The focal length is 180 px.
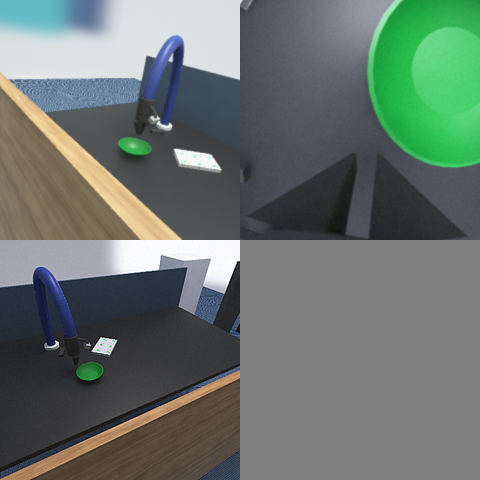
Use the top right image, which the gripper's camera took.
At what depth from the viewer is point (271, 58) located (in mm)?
139

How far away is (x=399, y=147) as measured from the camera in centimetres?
15.8

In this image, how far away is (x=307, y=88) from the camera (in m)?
0.146

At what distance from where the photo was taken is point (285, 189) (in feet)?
0.643

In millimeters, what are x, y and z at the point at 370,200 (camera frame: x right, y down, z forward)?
(11, 92, 186)

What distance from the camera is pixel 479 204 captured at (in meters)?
0.178

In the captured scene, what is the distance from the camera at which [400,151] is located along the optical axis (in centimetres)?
15.9

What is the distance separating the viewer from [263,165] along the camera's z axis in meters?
0.186

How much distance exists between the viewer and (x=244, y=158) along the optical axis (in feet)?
0.611

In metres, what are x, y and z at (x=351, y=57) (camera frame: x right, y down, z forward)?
(-0.007, -0.050, 0.133)

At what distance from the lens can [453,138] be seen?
0.426 feet

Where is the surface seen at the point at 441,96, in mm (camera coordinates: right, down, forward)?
(66, -20, 132)
